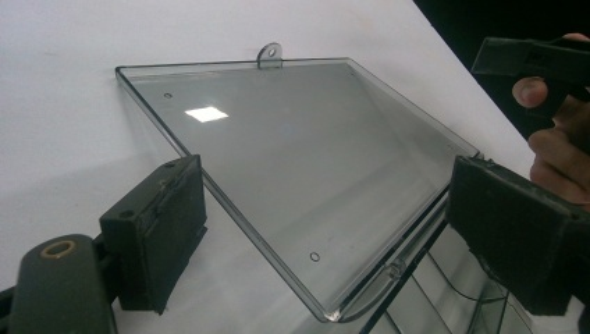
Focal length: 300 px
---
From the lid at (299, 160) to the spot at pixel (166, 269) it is 0.106 metres.
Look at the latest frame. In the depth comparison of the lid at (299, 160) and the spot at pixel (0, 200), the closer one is the spot at pixel (0, 200).
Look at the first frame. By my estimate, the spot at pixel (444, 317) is 0.164 metres from the camera.
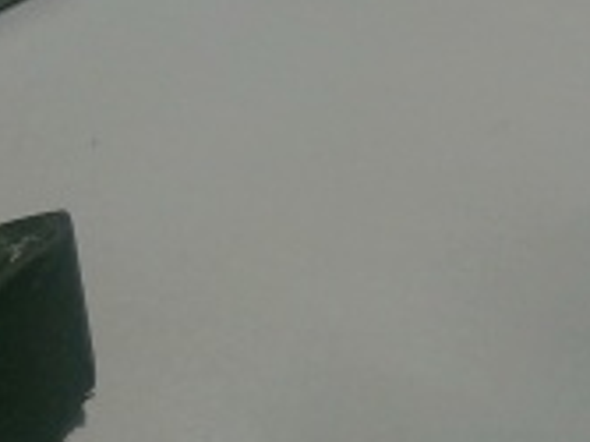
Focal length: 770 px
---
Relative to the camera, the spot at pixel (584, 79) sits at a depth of 0.226 metres.
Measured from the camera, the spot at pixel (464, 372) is 0.155 metres away.
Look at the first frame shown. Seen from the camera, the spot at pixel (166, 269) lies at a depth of 0.067 metres.
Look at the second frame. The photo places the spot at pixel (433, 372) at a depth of 0.157 metres.
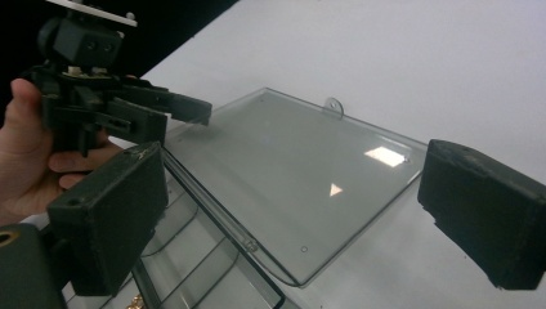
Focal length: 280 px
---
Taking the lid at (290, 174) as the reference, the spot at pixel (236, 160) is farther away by 0.033 metres.
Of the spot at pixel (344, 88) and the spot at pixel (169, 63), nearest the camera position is the spot at pixel (344, 88).
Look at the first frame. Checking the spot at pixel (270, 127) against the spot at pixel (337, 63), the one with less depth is the spot at pixel (270, 127).
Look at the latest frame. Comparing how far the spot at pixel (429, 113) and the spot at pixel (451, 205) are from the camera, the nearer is the spot at pixel (451, 205).
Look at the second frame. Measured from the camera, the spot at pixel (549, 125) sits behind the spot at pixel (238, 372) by 0.041 metres.
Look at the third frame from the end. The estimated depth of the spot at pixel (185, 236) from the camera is 0.078 metres.
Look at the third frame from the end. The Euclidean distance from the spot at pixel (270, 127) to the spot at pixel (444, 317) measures 0.141 metres.
